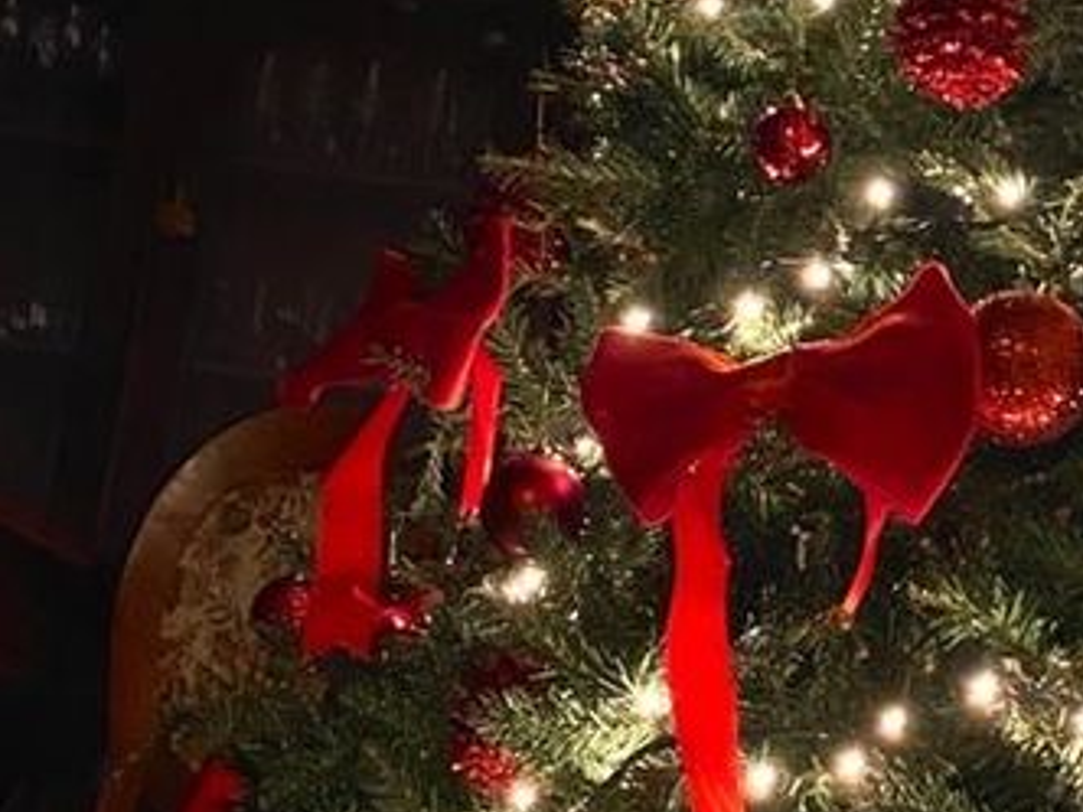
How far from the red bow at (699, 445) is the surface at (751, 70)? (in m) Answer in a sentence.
The surface at (751, 70) and the red bow at (699, 445) sit about 0.38 metres from each other.
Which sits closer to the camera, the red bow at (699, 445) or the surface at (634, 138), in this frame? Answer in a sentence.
Out of the red bow at (699, 445) and the surface at (634, 138), closest to the camera is the red bow at (699, 445).
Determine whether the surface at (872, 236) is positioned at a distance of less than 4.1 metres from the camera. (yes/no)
Yes
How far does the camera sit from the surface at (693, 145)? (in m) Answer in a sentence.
In this image, the depth of the surface at (693, 145) is roughly 1.95 metres.
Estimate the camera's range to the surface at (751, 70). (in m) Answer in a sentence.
The estimated depth of the surface at (751, 70) from the camera is 1.96 metres.
